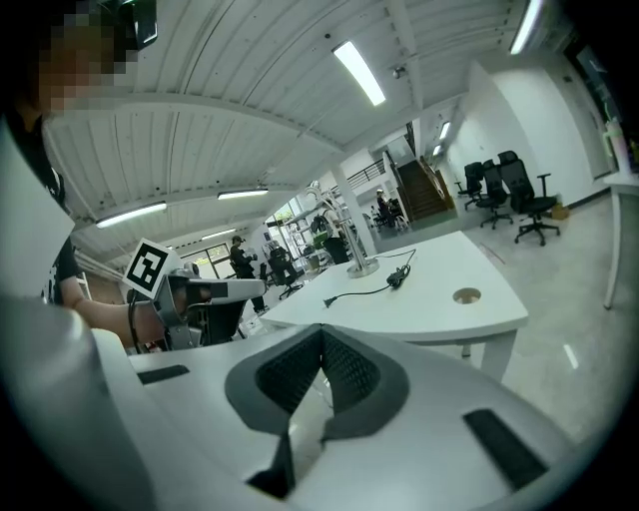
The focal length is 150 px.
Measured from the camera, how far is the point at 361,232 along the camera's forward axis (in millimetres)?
3640

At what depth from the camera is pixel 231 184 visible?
286.0 cm

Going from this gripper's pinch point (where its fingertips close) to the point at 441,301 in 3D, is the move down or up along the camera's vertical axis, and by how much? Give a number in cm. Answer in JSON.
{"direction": "down", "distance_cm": 5.2}

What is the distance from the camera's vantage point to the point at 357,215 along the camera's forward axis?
3606mm

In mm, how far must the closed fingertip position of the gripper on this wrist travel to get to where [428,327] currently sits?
242

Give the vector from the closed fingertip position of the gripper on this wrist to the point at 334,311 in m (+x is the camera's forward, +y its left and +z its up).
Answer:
(0.328, -0.049, -0.127)

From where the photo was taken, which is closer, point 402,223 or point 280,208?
point 402,223

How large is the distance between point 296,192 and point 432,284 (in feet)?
15.155

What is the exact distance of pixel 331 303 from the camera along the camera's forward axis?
49.4cm

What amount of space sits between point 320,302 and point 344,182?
3639mm

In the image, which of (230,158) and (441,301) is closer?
(441,301)

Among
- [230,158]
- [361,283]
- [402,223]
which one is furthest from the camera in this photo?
[402,223]

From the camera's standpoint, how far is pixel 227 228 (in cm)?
458.8

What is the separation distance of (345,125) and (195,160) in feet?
9.001

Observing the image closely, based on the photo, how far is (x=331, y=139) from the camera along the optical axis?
275.4 cm

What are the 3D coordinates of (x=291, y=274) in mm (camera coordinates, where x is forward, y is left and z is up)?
(3329, 674, -517)

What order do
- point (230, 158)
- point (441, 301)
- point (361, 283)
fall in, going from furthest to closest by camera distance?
1. point (230, 158)
2. point (361, 283)
3. point (441, 301)

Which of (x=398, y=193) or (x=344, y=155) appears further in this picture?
(x=398, y=193)

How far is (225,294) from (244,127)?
2540mm

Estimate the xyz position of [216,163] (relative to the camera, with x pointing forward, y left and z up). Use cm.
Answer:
(203.6, 178.0, 151.1)

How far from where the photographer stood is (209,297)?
155 mm

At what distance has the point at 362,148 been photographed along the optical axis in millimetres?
3030

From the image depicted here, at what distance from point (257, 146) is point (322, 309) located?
9.272 feet

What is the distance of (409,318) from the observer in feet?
0.870

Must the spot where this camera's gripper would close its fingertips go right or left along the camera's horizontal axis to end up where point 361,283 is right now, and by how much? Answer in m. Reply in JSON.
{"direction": "right", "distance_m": 0.160}

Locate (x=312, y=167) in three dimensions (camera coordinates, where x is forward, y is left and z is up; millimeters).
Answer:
(3713, 240, 2271)

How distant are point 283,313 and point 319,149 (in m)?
3.528
